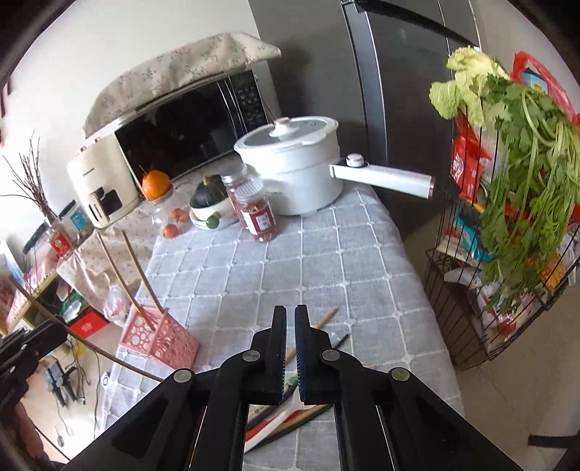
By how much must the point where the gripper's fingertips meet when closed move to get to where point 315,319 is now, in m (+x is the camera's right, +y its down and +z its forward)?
(0.034, 0.060, 0.197)

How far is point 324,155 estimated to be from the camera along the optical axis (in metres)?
0.411

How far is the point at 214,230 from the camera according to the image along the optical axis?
545 millimetres

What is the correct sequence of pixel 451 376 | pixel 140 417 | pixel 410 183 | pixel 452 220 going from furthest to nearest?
pixel 452 220 → pixel 410 183 → pixel 451 376 → pixel 140 417

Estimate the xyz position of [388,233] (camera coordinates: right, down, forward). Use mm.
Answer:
(189, -43, 408)

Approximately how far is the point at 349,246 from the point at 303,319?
0.317 m

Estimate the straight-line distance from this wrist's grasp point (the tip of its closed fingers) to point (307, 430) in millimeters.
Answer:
195

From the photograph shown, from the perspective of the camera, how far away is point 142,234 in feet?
2.181

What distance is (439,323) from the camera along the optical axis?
46.8cm

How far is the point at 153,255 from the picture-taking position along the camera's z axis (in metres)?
0.550

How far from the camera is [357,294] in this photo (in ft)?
1.100

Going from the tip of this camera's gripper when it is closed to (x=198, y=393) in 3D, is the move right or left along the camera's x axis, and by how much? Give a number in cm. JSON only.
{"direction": "left", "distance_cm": 3.4}

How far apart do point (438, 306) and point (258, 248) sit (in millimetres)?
462

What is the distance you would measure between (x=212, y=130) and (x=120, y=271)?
24.01 inches

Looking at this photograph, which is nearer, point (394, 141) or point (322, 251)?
point (322, 251)

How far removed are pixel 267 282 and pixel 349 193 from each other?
302mm

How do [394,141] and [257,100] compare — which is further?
[257,100]

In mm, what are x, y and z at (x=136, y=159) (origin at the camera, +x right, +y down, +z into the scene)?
(-458, -281, 494)

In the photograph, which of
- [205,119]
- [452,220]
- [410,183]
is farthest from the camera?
[205,119]

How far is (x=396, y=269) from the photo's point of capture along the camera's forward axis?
346mm

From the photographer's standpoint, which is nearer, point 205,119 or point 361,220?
point 361,220

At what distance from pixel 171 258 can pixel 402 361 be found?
54.2 centimetres

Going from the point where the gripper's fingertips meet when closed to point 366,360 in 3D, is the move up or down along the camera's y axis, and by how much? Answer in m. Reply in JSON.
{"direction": "down", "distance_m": 0.102}

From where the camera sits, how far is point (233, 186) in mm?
426

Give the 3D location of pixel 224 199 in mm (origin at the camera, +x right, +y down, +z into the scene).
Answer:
(-166, -138, 526)

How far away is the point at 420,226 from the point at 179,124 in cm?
93.0

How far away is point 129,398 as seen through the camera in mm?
261
